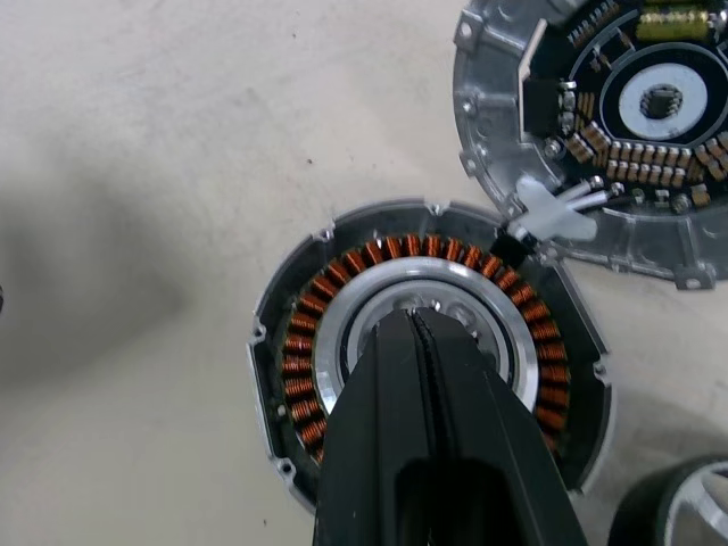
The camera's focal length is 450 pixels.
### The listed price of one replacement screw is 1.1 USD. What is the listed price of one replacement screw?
1.1 USD

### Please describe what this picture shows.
A black gripper is positioned over an open motor housing with a ring of copper coils, beside a metal cover holding a circuit board, on a pale surface.

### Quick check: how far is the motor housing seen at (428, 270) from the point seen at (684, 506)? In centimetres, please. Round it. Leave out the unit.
9

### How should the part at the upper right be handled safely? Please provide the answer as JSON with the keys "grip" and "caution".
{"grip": "Hold it by the outer metal rim.", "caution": "Avoid touching the exposed electronic components or pulling on the attached wires."}

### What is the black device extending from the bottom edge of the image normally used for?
Grasping and moving objects

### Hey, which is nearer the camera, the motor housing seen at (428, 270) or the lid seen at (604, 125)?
lid

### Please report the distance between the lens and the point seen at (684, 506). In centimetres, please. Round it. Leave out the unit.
11

